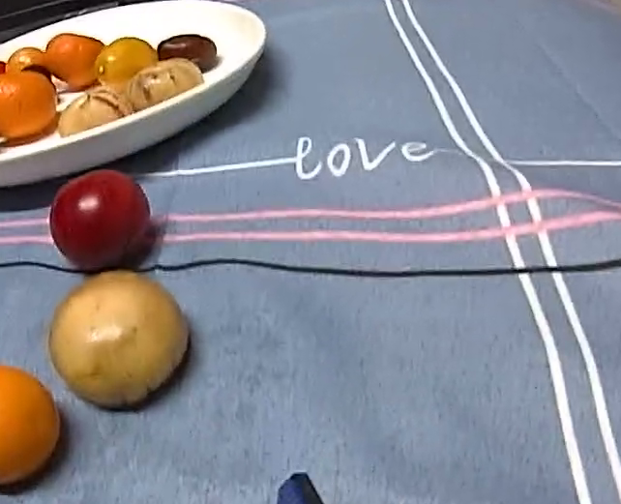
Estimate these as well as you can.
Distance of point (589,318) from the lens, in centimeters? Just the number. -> 19.5
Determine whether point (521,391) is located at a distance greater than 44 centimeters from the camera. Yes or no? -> No
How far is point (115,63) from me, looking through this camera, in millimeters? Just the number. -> 338
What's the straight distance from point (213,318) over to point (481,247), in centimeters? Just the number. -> 10.7
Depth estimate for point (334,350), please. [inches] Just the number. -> 7.6
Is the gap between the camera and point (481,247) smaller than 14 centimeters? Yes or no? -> No
